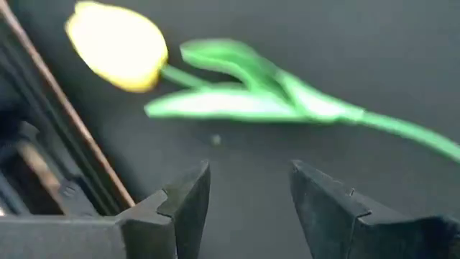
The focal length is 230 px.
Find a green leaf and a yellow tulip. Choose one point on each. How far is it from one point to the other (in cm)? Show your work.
Green leaf: pixel (218, 103), depth ≈ 13.7 cm
Yellow tulip: pixel (117, 39), depth ≈ 11.9 cm
Gap across the image ≈ 6.0 cm
Depth gap = 13.7 − 11.9 = 1.8 cm
Total distance = √(gap across the image² + depth gap²) = √(6.0² + 1.8²) = 6.3 cm
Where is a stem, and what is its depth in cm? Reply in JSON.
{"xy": [393, 125], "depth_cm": 13.7}
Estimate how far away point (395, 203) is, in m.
0.148
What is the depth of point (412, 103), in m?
0.133
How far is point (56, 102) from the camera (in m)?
0.148
